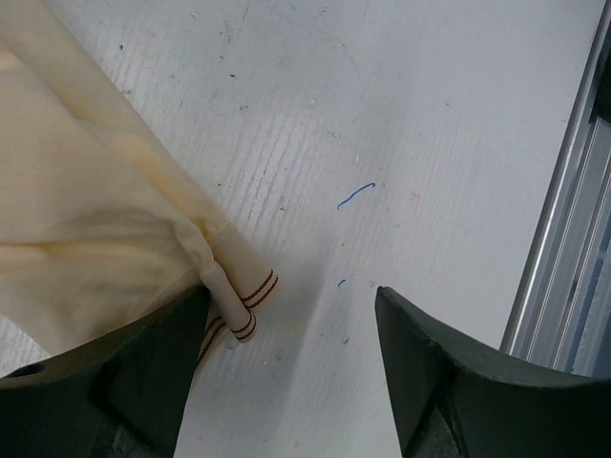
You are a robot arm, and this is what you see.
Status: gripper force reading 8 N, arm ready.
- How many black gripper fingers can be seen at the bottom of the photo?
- Two fingers
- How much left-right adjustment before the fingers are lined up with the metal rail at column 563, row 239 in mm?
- 178 millimetres to the right
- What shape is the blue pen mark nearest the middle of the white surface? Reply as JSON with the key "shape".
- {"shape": "short wavy line"}
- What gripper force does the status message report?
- The gripper force is reported as 8 N.
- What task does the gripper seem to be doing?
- Handling or folding a cloth
